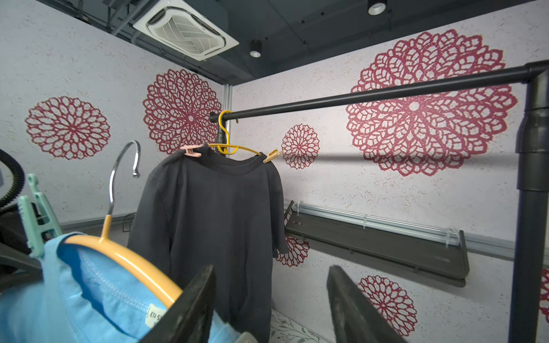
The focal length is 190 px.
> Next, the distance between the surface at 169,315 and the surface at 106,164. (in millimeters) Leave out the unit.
751
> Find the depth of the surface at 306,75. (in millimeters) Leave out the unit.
746
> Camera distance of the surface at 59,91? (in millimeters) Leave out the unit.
532
